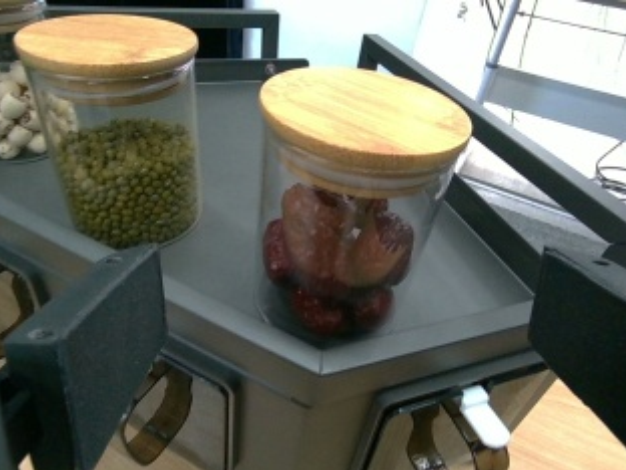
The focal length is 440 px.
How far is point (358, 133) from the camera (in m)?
0.119
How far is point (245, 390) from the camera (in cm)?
16.4
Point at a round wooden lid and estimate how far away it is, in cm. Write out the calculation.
Pixel: (101, 45)
Endpoints: (17, 47), (197, 47)
Span in the image = 197 - 17 = 180 px
True span ≈ 6.3 cm
Distance from the camera = focal length × true span / span in the image = 440 × 6.3 / 180 = 15.4 cm
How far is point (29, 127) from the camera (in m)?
0.241
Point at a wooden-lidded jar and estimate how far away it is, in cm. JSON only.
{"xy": [366, 133], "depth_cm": 12.0}
